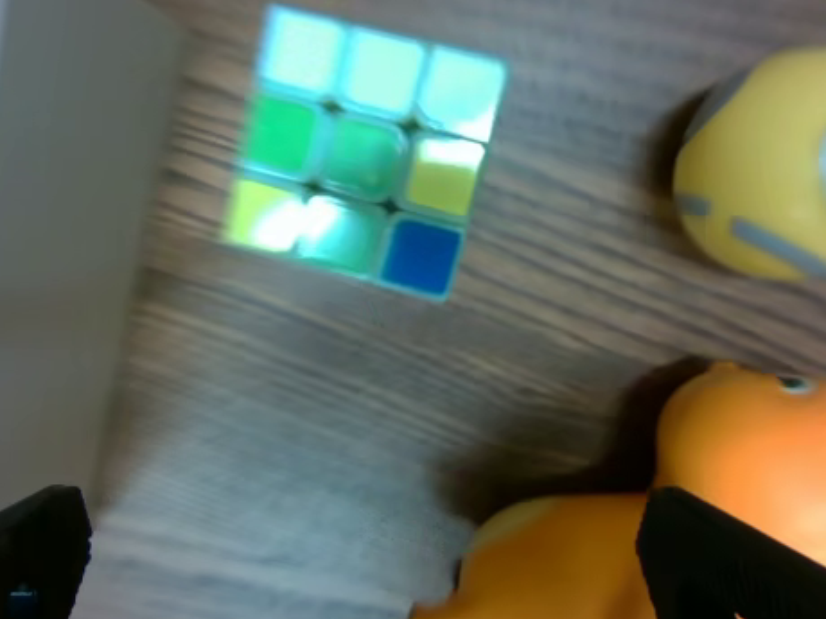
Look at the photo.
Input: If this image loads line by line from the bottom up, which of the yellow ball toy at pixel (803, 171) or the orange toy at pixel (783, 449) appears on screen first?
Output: the orange toy
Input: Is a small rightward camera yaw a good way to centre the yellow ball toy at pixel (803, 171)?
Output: yes
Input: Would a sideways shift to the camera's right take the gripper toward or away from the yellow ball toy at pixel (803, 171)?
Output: toward
